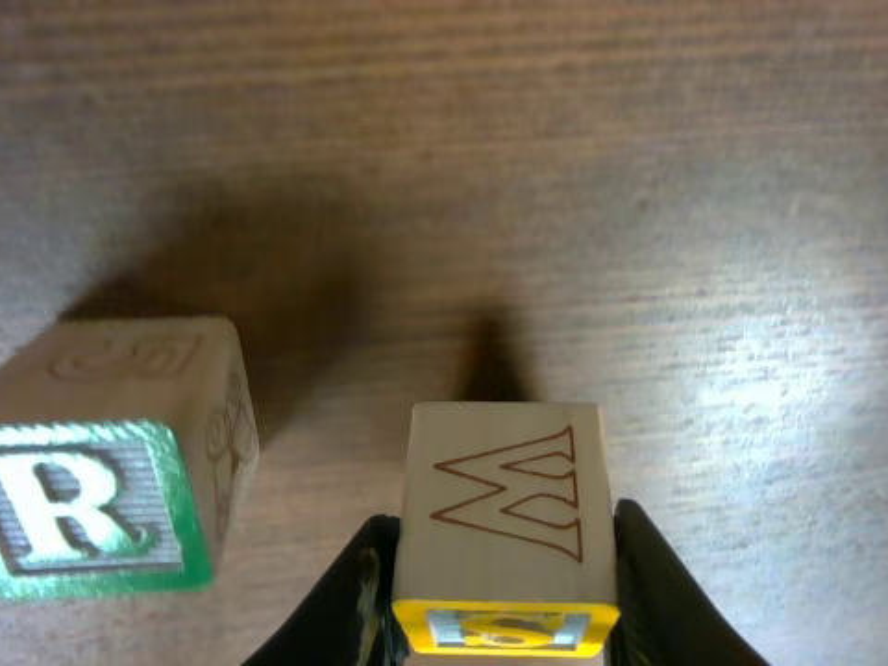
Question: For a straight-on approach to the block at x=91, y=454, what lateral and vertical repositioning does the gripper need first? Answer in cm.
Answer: Left by 4.9 centimetres, up by 2.5 centimetres.

